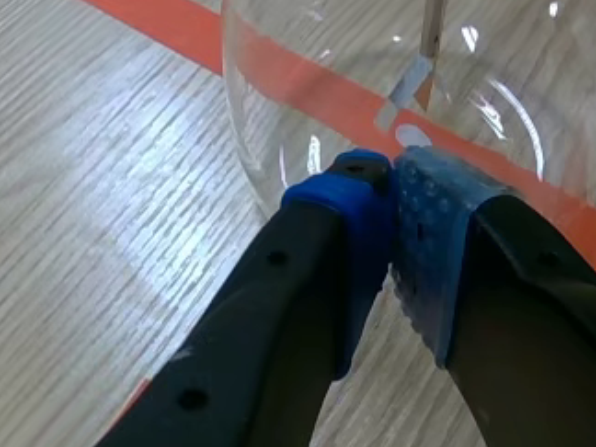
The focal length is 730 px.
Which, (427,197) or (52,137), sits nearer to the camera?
(427,197)

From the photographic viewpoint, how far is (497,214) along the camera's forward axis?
0.098 m

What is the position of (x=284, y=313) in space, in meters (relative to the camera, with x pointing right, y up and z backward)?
(-0.001, -0.010, -0.082)

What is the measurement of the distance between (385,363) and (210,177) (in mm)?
70

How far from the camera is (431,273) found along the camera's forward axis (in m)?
0.113

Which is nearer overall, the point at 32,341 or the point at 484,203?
the point at 484,203

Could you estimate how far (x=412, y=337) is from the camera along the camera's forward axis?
17.9 centimetres

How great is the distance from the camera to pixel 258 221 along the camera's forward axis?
0.195 m

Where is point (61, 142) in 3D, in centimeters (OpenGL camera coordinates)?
(-6.8, 2.4, -20.9)

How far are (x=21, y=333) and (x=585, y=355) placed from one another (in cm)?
14.6

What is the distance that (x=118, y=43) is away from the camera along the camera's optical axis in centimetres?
22.6

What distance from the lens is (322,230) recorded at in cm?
9.9

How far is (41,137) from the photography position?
21.0cm

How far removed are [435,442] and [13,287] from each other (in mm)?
111

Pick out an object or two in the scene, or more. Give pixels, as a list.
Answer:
- flask (440, 48)

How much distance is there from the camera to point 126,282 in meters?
0.189

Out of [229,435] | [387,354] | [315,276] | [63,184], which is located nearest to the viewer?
[229,435]

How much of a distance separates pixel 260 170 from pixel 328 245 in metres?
0.098
